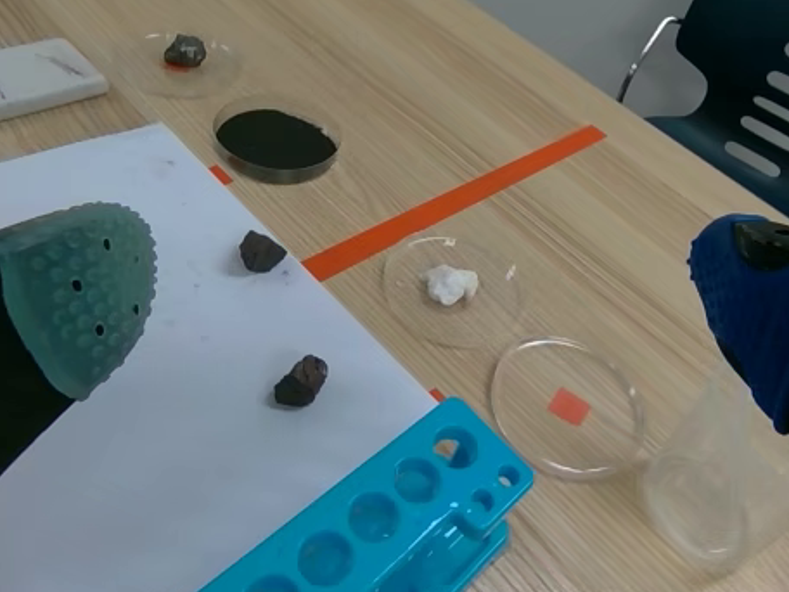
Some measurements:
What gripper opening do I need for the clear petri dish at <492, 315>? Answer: 0.092 m.
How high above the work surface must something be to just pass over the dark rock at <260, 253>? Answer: 0.016 m.
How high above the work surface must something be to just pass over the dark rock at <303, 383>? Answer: 0.021 m.
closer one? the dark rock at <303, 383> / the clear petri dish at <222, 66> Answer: The dark rock.
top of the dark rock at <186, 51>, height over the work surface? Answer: 0.016 m.
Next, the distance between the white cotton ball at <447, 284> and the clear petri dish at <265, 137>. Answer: 0.178 m.
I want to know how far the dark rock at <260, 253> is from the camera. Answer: 0.396 m.
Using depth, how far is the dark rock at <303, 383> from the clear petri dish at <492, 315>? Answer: 0.133 m.
